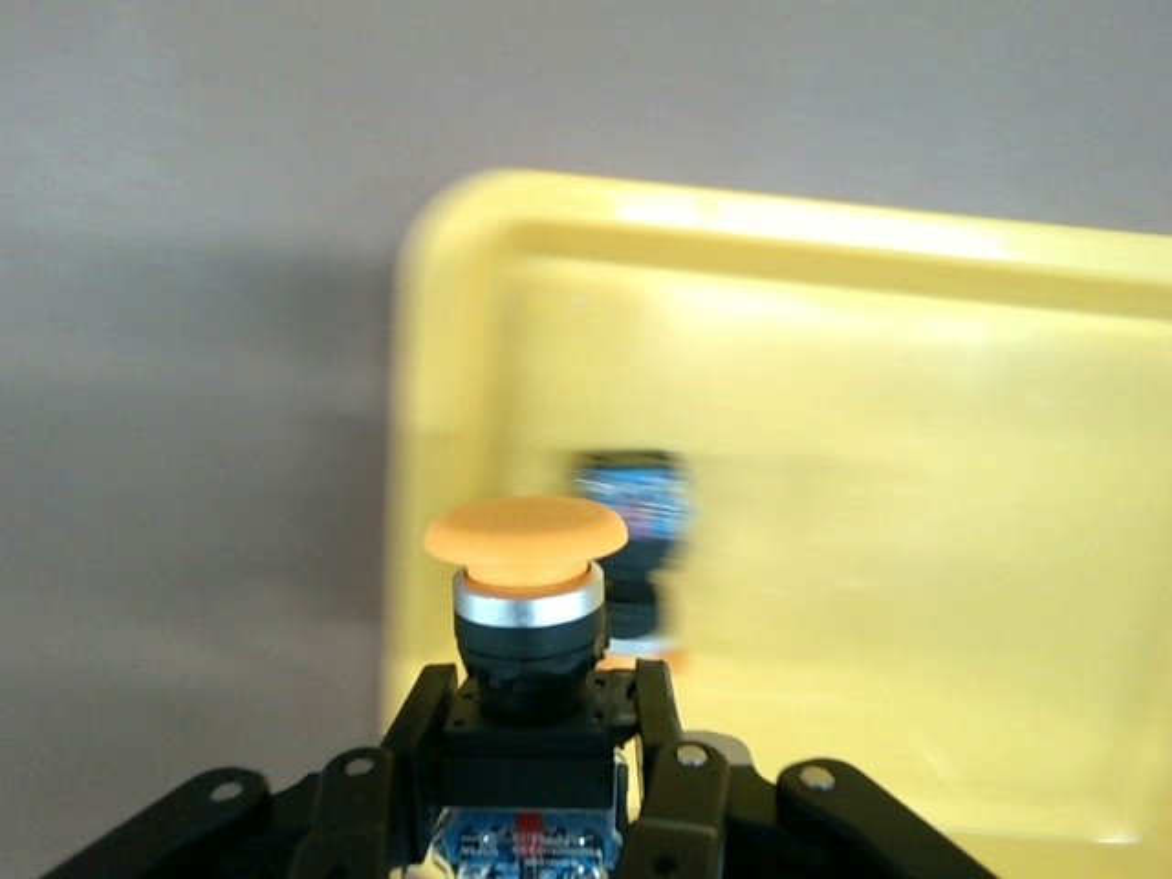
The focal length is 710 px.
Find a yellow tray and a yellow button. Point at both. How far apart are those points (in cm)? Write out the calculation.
Yellow tray: pixel (912, 407), depth ≈ 25.4 cm
Yellow button: pixel (519, 544), depth ≈ 13.2 cm
Gap across the image ≈ 13.3 cm
Depth gap = 25.4 - 13.2 = 12.2 cm
Distance = sqrt(gap across the image^2 + depth gap^2) = sqrt(13.3^2 + 12.2^2) = 18.0 cm
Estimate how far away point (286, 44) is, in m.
0.229
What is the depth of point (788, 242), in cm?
21.8
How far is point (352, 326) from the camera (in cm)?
24.8
